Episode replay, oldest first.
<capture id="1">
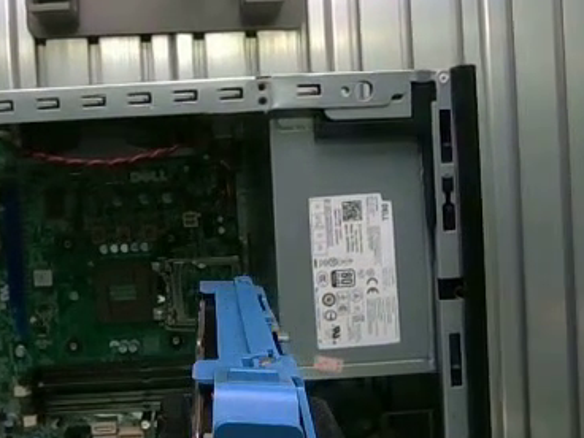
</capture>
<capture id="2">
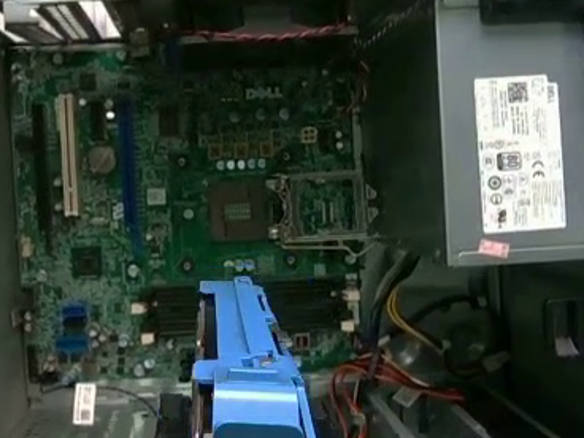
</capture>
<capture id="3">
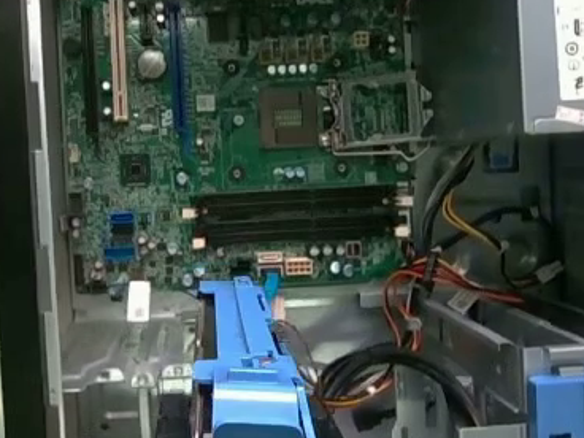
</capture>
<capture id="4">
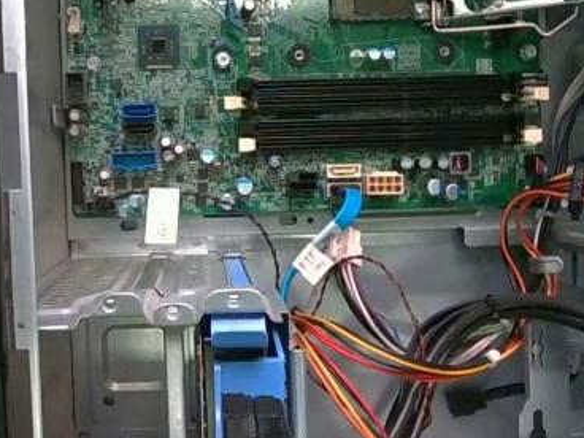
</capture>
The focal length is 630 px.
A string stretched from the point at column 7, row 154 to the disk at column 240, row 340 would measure 83 mm.
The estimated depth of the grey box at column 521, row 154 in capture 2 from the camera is 330 mm.
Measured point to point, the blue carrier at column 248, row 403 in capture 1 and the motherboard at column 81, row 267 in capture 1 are 351 mm apart.
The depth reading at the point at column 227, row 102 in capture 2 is 444 mm.
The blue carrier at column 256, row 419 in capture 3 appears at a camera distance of 119 mm.
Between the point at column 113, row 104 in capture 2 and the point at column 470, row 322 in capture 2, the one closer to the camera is the point at column 113, row 104 in capture 2.
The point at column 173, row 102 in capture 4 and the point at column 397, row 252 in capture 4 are 143 mm apart.
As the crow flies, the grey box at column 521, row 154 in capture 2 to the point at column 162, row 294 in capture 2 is 250 mm.
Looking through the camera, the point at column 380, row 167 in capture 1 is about 326 mm away.
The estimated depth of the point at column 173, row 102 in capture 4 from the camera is 312 mm.
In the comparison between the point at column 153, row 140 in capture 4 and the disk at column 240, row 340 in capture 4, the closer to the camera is the disk at column 240, row 340 in capture 4.
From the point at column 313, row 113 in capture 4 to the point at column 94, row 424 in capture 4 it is 202 mm.
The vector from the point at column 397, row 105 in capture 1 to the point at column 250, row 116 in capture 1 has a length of 77 mm.
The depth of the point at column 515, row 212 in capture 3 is 483 mm.
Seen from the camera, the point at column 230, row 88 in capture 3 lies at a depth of 438 mm.
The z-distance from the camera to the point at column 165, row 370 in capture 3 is 311 mm.
